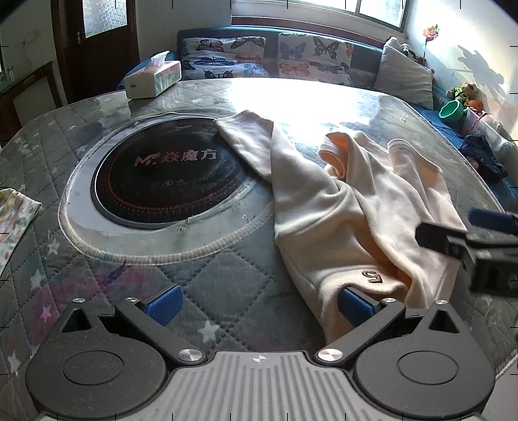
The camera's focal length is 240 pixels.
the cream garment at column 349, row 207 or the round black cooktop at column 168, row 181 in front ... The cream garment
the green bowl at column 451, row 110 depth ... 52 inches
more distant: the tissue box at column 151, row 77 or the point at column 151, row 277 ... The tissue box at column 151, row 77
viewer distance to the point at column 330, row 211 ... 8 inches
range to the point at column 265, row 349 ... 6 inches
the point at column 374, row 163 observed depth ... 10 inches
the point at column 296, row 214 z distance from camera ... 8 inches
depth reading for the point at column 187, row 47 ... 51 inches
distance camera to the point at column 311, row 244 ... 7 inches
